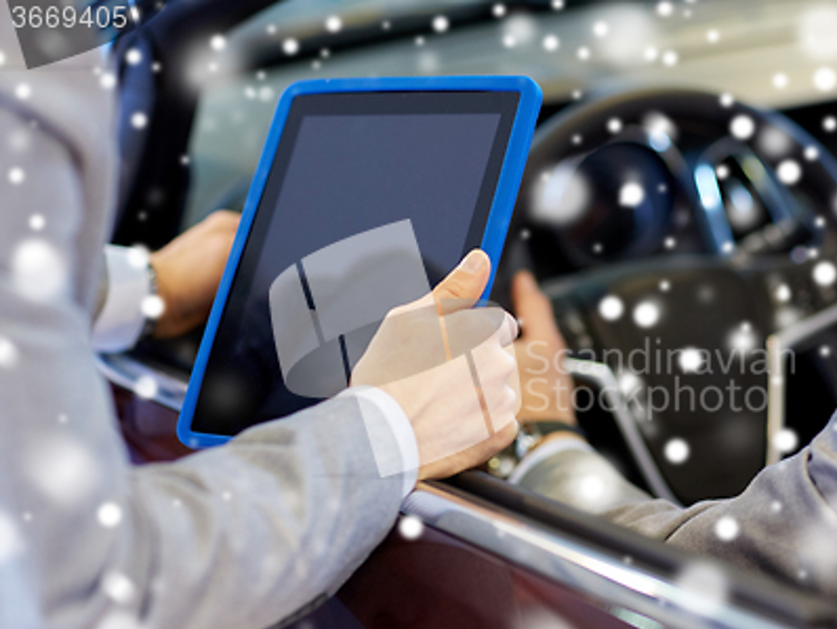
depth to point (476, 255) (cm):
72.4
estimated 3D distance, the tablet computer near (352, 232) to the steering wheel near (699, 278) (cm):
42.7
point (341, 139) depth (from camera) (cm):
81.7
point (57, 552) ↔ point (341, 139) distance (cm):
34.4
